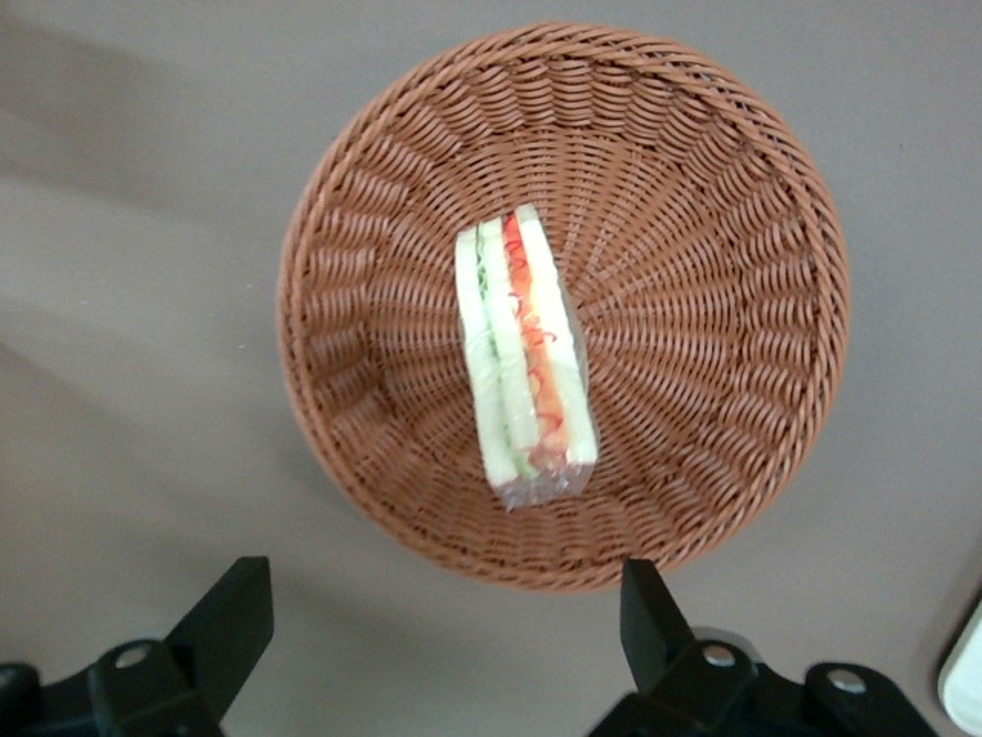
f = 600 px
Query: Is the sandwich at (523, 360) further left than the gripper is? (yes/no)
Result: No.
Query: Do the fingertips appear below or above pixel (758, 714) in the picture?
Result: Above.
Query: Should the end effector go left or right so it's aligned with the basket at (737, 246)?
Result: Right.
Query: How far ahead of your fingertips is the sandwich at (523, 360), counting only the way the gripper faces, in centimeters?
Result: 11.0 cm.
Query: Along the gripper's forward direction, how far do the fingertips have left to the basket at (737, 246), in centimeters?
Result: 18.4 cm.
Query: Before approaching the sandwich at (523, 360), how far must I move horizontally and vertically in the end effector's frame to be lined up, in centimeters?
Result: Right by 2.6 cm / up by 4.2 cm.
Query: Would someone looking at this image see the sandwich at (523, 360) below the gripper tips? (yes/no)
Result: No.
